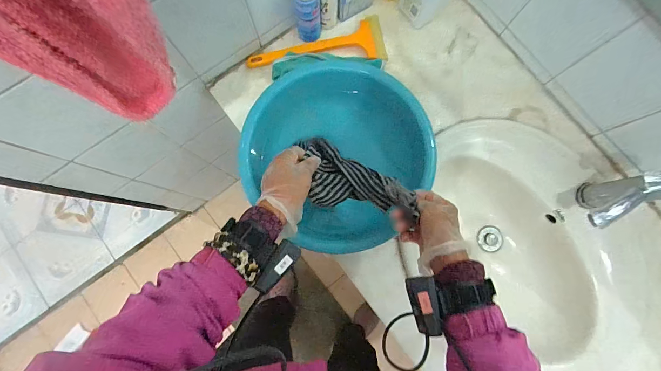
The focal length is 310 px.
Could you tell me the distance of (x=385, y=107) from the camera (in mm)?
586

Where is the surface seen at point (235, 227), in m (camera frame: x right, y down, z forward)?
(-0.113, 0.051, 0.367)

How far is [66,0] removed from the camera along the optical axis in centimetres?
26.3

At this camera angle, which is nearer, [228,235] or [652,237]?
[228,235]

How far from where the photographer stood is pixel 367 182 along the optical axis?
1.594 ft

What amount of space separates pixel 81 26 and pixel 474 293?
48.9 cm

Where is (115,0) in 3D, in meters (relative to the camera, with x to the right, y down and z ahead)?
(-0.179, -0.154, 0.256)

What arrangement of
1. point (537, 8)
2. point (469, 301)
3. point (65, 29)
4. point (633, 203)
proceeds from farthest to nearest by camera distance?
point (537, 8) > point (633, 203) > point (469, 301) > point (65, 29)

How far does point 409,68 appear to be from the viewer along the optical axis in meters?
0.69

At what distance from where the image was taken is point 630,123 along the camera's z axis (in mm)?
598

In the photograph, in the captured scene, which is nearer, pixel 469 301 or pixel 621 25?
pixel 469 301

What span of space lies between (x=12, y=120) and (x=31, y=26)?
1.109 ft

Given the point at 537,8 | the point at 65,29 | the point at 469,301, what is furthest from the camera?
the point at 537,8

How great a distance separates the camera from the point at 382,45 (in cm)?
68.7

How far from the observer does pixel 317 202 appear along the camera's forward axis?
486 mm

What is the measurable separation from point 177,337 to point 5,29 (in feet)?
0.94

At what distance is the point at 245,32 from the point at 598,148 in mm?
781

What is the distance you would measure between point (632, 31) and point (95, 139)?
97.4cm

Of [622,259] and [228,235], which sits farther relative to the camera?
[622,259]

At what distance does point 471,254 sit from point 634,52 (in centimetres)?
50.7

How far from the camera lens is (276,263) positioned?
382mm

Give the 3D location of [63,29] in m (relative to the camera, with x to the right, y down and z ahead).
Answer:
(-0.234, -0.137, 0.270)

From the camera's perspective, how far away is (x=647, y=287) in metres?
0.62
